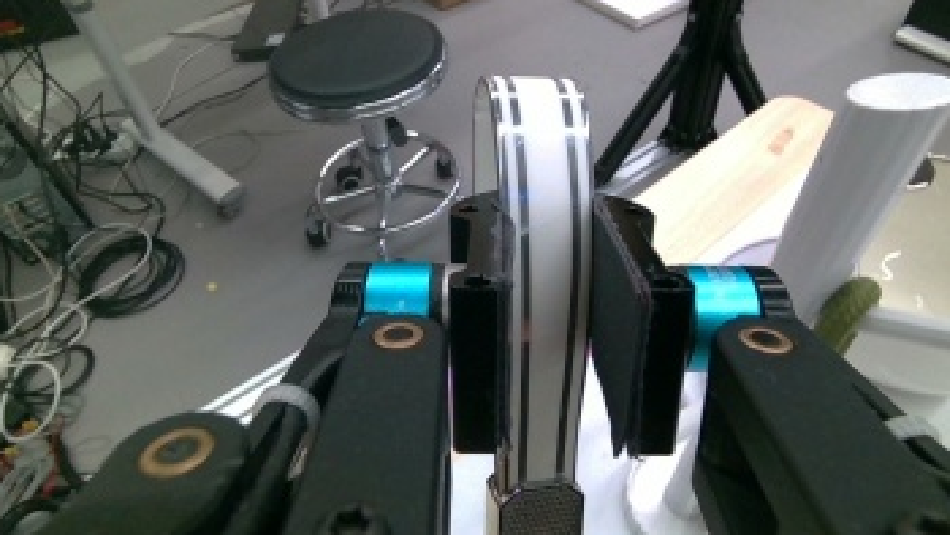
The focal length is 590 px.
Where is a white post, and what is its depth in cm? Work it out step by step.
Pixel: (872, 177)
Edges: (816, 160), (889, 206)
Apparent size = √((889 − 816)² + (206 − 160)²) = 86 px
Real size ≈ 2.0 cm
Depth = focal length × real size / apparent size = 590 × 2.0 / 86 = 13.7 cm
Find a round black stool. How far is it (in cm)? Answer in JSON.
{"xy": [356, 61], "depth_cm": 102.3}
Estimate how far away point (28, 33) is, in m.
1.984
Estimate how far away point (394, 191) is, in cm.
126.2
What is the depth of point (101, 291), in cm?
122.5
